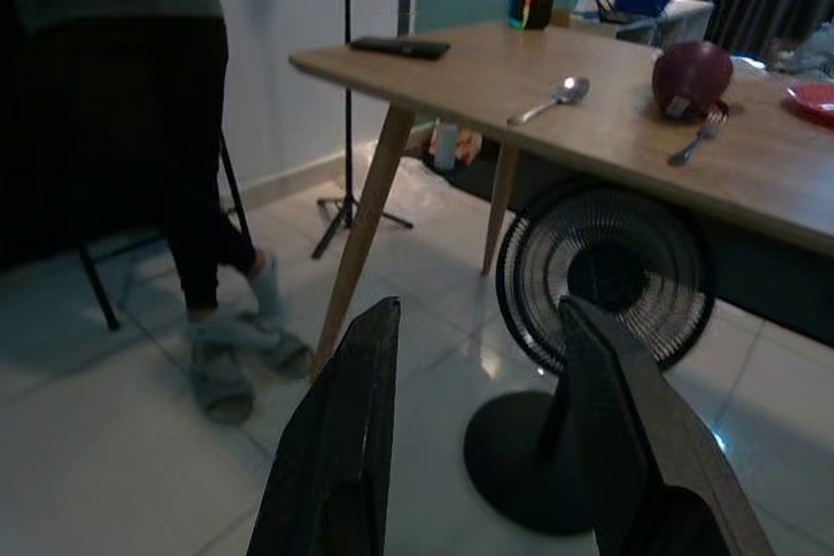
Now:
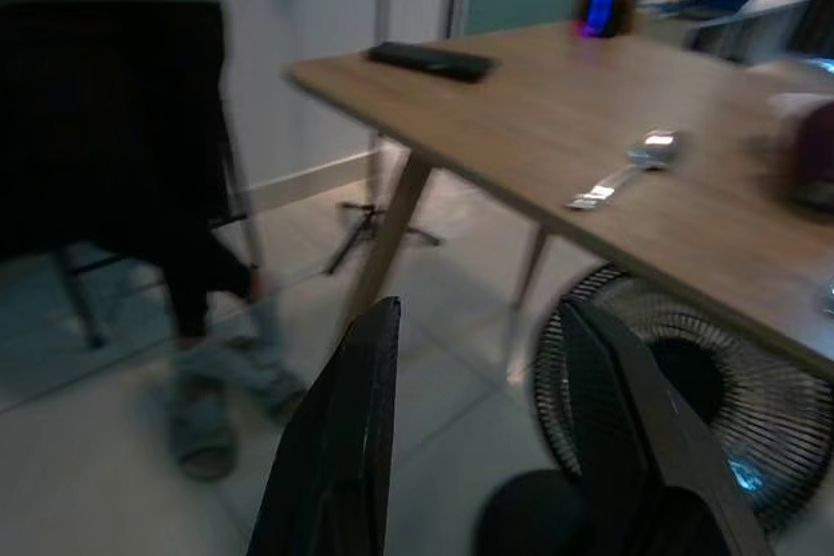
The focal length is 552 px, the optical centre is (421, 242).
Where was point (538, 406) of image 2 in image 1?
[504, 305]
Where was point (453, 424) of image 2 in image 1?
[438, 365]
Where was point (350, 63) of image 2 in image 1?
[336, 51]
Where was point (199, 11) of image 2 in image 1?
[208, 24]
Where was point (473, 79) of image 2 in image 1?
[434, 58]
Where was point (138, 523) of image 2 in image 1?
[177, 457]
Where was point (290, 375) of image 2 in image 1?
[291, 337]
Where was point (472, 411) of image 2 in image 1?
[453, 354]
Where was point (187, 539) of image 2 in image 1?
[221, 465]
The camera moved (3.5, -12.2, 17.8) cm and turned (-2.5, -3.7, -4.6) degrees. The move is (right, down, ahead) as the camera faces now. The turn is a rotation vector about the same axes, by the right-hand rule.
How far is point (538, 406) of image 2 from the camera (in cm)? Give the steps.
Same point in image 1: (504, 305)
Lens distortion: small
With the camera's turn undone = (504, 305) rotated by (2.5, 3.7, 4.6) degrees = (536, 289)
Disparity in y = 289 - 406 = -117 px
Pixels from centre = 289 - 242 = 47 px
Depth = (focal length × move down - pixels from centre × move ahead) / disparity = (552 × (-12.2) - 47 × 17.8) / (-117) = (-6734.4 - 836.6) / (-117) = -7571 / (-117) = 64.7 cm
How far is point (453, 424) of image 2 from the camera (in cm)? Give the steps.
Same point in image 1: (438, 365)
Lens distortion: small
With the camera's turn undone = (438, 365) rotated by (2.5, 3.7, 4.6) degrees = (465, 343)
Disparity in y = 343 - 424 = -81 px
Pixels from centre = 343 - 242 = 101 px
Depth = (focal length × move down - pixels from centre × move ahead) / disparity = (552 × (-12.2) - 101 × 17.8) / (-81) = (-6734.4 - 1797.8) / (-81) = -8532.2 / (-81) = 105.3 cm
